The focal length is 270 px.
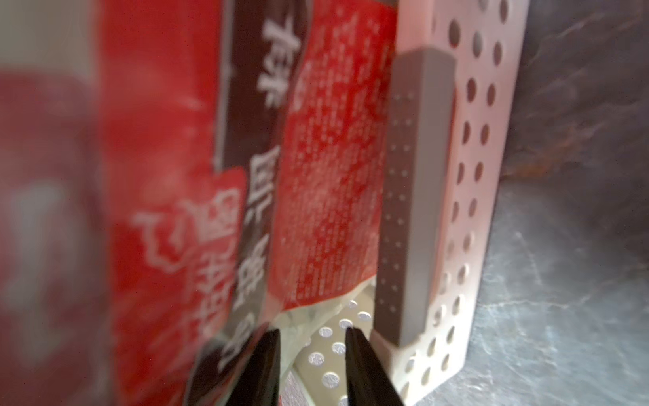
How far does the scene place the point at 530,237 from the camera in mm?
122

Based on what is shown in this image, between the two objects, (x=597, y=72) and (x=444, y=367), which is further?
(x=444, y=367)

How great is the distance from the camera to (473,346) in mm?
148

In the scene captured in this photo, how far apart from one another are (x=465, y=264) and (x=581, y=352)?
4.8 centimetres

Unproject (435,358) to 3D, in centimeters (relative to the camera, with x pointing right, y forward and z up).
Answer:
(5.0, 12.7, -6.6)

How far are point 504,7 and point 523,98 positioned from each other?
0.04 m

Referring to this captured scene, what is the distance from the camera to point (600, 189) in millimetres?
103

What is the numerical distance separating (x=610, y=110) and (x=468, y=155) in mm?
46

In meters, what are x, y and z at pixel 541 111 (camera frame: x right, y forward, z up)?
(0.090, 0.115, 0.036)

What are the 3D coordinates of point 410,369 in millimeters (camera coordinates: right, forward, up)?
(35, 115, -64)

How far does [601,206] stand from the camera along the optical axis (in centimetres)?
10.3

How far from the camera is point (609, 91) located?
99mm

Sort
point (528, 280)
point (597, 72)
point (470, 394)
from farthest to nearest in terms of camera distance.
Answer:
1. point (470, 394)
2. point (528, 280)
3. point (597, 72)

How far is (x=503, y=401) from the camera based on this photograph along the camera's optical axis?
137 millimetres

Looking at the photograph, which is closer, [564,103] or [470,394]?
[564,103]

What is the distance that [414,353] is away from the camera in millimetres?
115

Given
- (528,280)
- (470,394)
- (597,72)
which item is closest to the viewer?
(597,72)

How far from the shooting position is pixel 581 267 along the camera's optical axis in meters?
0.11

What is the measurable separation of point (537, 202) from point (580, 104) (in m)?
0.04

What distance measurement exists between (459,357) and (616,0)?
0.15 metres

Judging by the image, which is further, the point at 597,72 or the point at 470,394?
the point at 470,394

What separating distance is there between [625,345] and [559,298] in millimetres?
20

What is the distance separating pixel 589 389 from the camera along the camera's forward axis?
111 millimetres
